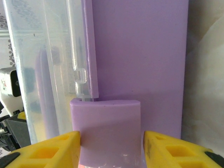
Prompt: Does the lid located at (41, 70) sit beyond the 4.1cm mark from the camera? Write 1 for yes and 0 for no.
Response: 1

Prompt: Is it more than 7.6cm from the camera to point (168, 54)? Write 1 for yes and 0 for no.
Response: 1

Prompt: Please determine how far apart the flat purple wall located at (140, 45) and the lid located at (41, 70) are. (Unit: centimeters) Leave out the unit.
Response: 7.2

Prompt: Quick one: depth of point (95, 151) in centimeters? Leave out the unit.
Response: 8.5

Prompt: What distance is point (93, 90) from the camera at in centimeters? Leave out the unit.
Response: 8.8

